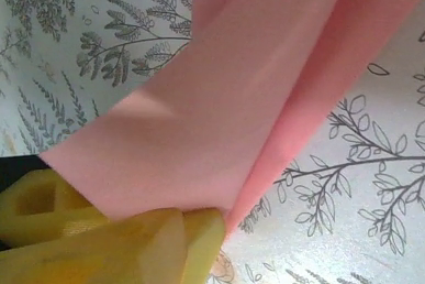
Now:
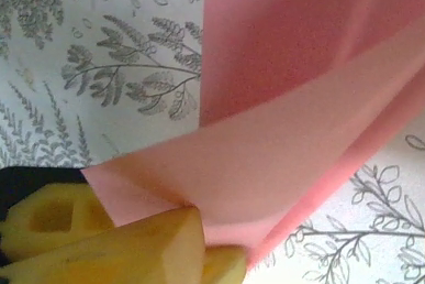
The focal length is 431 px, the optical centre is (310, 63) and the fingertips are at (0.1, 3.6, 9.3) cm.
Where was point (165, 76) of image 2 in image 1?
[163, 46]
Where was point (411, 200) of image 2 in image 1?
[378, 126]
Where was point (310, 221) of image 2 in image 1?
[296, 164]
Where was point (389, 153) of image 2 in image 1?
[356, 84]
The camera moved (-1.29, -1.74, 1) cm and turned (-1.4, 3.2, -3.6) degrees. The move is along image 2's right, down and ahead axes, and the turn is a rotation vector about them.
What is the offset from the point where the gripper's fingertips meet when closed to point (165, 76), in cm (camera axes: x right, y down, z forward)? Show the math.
Match in image 1: (163, 46)
Lens distortion: small
With the camera's turn undone = (163, 46) rotated by (1.4, -3.2, 3.6) degrees = (137, 25)
Parallax in y = 25 − 76 = -51 px
Pixels from centre = 25 − 63 = -38 px
Depth = (focal length × move down − pixels from centre × move ahead) / parallax = (431 × (-1.74) − (-38) × 1) / (-51) = (-749.94 − (-38)) / (-51) = -711.94 / (-51) = 14.0 cm
Right of the camera = (x − centre x) × depth / focal length = (165 − 310) × 14.0 / 431 = -4.7 cm
Down from the camera = (y − centre y) × depth / focal length = (76 − 63) × 14.0 / 431 = 0.4 cm
Offset = (right, down, depth) − fingertips = (-4.7, 0.4, 14.0) − (0.1, 3.6, 9.3) = (-4.8, -3.2, 4.7) cm
Between the fingers? no
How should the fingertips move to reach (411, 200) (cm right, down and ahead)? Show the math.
Match in image 1: (378, 126)
Lens distortion: small
With the camera's turn undone = (378, 126) rotated by (1.4, -3.2, 3.6) degrees = (350, 118)
Parallax in y = 118 − 200 = -82 px
Pixels from centre = 118 − 63 = 55 px
Depth = (focal length × move down − pixels from centre × move ahead) / parallax = (431 × (-1.74) − 55 × 1) / (-82) = (-749.94 − 55) / (-82) = -804.94 / (-82) = 9.8 cm
Right of the camera = (x − centre x) × depth / focal length = (411 − 310) × 9.8 / 431 = 2.3 cm
Down from the camera = (y − centre y) × depth / focal length = (200 − 63) × 9.8 / 431 = 3.1 cm
Offset = (right, down, depth) − fingertips = (2.3, 3.1, 9.8) − (0.1, 3.6, 9.3) = (2.2, -0.5, 0.5) cm
Between the fingers? maybe
